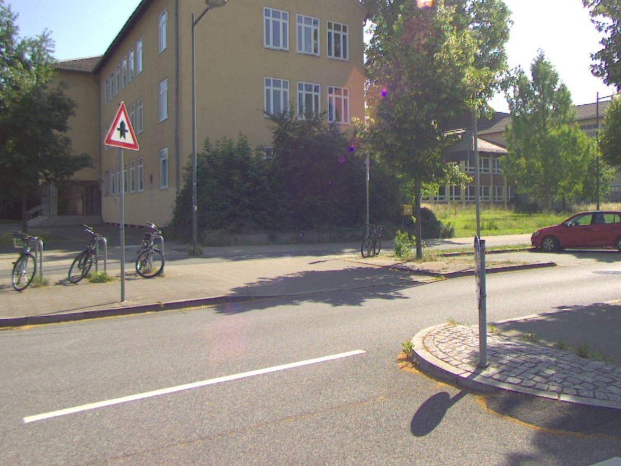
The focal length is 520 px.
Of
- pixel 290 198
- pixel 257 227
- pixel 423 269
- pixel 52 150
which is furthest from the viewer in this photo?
pixel 52 150

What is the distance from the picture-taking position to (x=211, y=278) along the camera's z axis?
10.5 meters

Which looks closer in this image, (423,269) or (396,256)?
(423,269)

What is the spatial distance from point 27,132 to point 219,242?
37.5 feet

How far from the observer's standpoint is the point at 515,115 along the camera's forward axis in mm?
45826

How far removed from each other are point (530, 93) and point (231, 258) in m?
39.0

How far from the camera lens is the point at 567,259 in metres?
13.9

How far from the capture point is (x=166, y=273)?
11269mm

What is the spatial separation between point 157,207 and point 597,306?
25.0 metres

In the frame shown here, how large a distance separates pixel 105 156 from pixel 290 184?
83.7 ft

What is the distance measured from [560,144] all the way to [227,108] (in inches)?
1251

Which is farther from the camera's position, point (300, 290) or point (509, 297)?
point (300, 290)

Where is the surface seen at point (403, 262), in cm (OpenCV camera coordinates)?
(229, 70, 1291)

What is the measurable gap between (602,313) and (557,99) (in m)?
42.8

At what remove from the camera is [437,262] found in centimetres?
1251

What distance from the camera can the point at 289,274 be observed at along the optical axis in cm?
1141

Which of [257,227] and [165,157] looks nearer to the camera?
[257,227]

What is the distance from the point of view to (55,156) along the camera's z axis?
23.5 m

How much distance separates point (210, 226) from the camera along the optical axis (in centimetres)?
1962

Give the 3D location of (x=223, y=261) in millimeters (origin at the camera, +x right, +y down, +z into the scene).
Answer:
(-2243, 697, 13565)

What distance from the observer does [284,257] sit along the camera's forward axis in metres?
14.3

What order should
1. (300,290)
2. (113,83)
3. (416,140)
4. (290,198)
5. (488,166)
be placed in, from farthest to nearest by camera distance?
(488,166) > (113,83) > (290,198) > (416,140) > (300,290)

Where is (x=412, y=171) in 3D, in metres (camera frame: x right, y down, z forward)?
(2.81, -1.63, 14.33)
